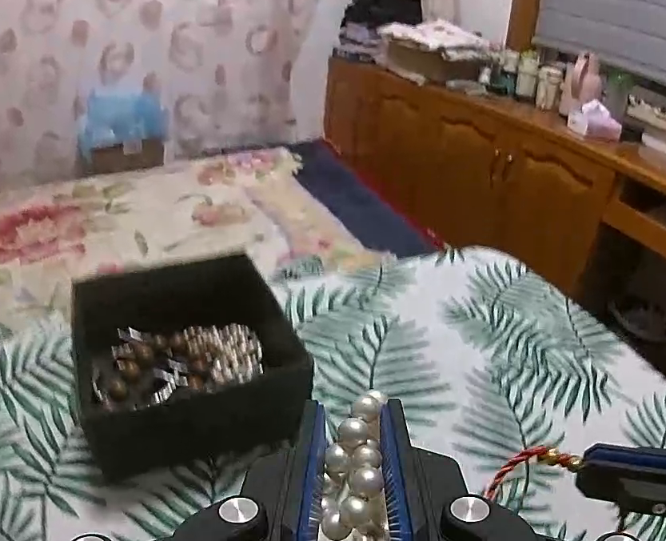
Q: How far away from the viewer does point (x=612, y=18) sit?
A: 1.43 m
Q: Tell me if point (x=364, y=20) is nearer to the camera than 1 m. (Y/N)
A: N
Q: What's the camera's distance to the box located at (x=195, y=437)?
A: 0.25 m
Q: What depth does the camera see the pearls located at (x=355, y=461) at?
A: 0.12 m
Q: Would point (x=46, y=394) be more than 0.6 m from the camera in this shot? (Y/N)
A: N
